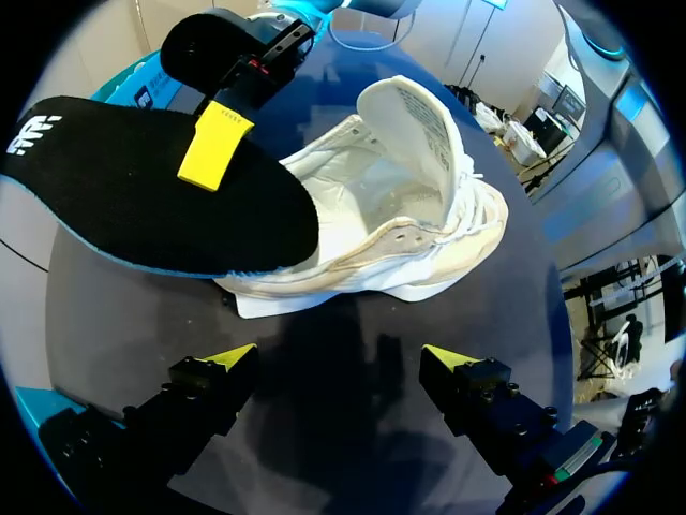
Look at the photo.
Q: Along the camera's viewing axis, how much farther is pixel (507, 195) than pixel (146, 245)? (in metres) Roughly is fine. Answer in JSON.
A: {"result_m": 0.20}
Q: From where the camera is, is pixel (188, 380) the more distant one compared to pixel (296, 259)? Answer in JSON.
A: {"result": false}
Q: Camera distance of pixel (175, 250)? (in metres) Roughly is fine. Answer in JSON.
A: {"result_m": 0.07}
